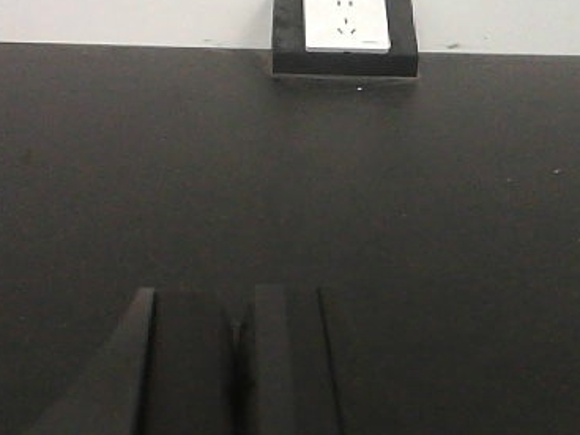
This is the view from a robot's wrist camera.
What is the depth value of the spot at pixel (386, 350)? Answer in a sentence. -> Its depth is about 40.1 centimeters.
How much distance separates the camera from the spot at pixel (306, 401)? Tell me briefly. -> 9.3 centimeters, roughly.
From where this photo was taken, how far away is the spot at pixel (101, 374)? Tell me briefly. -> Estimated at 9.6 centimeters.
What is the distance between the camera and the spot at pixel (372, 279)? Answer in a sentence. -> It's about 45.4 centimeters away.
